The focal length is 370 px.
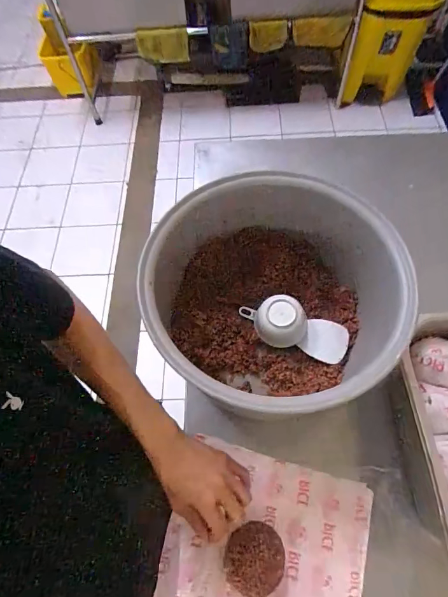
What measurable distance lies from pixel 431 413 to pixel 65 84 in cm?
279.3

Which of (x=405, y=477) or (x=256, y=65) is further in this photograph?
(x=256, y=65)

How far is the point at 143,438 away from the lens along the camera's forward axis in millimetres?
446

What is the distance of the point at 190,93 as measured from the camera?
8.149ft

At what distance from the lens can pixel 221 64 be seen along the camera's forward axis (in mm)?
2196

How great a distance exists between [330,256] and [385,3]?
2026 mm

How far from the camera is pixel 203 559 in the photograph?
521 millimetres

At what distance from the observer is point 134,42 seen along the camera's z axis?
1.978m

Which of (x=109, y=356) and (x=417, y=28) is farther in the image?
(x=417, y=28)

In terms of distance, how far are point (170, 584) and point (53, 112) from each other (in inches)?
105.74

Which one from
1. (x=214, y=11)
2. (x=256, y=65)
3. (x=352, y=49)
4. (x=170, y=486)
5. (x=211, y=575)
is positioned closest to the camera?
(x=170, y=486)

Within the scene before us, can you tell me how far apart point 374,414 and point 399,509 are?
0.146m

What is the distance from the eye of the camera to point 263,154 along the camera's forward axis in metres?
0.957

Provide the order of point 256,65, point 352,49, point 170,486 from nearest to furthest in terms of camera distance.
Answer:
point 170,486 < point 352,49 < point 256,65

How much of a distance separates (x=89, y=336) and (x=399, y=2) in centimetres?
237.2

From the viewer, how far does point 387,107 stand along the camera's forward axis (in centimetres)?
219.5

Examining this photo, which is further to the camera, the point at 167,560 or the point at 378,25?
the point at 378,25

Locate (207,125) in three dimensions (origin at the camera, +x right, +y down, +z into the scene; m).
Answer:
(-0.101, -1.074, 2.275)

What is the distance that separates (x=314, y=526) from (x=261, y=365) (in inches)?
9.78

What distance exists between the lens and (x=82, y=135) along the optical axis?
233.7 cm

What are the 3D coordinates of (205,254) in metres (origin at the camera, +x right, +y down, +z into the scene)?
(-0.031, -0.073, 0.610)

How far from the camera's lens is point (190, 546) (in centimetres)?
52.7

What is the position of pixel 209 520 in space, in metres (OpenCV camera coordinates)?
(-0.018, 0.269, 0.444)
